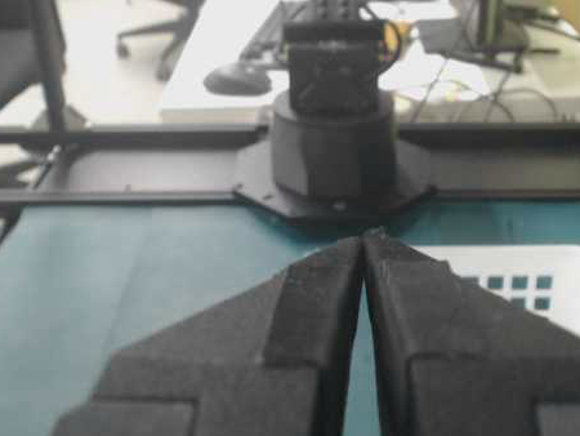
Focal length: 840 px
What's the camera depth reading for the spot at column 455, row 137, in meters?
The depth is 0.918 meters.
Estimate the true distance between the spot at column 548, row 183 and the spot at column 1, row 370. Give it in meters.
Close to 0.537 meters.
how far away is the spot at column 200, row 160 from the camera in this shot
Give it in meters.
About 0.907 meters from the camera.
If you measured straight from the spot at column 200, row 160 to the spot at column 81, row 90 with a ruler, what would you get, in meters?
approx 2.052 meters
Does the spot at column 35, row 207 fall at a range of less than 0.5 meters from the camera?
no
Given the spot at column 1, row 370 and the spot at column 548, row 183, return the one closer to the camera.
That's the spot at column 1, row 370.
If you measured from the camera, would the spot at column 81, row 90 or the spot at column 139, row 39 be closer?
The spot at column 81, row 90 is the nearer one.
